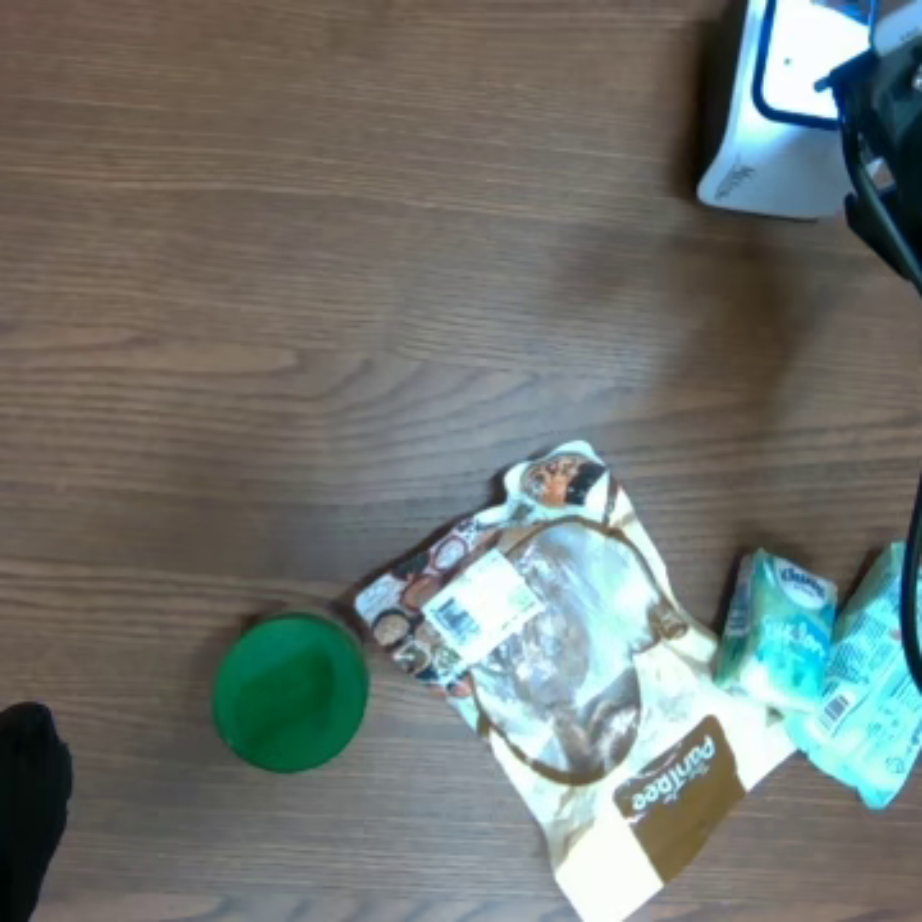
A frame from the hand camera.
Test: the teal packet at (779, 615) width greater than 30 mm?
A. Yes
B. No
A.
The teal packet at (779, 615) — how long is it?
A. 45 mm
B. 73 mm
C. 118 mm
B.
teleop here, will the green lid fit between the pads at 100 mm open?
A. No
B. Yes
B.
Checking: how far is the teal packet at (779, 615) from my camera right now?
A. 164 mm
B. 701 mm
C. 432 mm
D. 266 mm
C.
